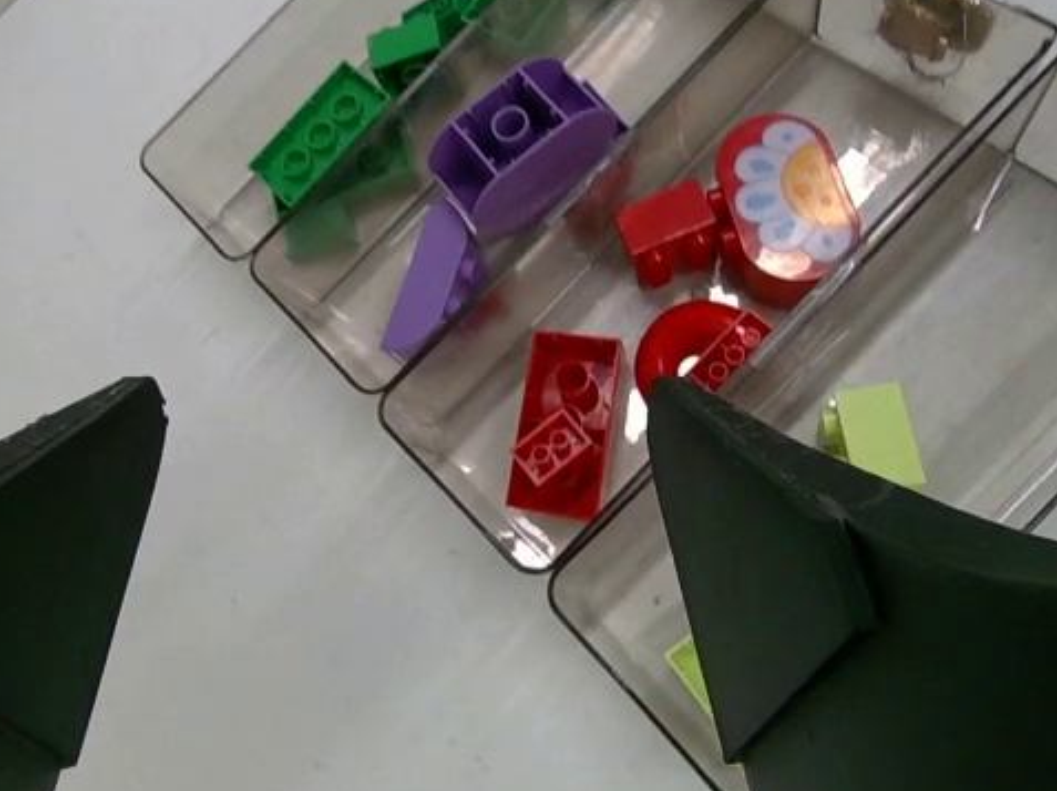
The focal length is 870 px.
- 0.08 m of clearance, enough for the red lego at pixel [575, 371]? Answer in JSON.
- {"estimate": true}
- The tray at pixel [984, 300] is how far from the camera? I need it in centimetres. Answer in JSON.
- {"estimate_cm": 29.6}
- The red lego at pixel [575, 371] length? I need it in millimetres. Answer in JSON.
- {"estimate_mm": 63}
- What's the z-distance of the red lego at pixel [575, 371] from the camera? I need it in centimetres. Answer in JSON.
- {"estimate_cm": 31.1}
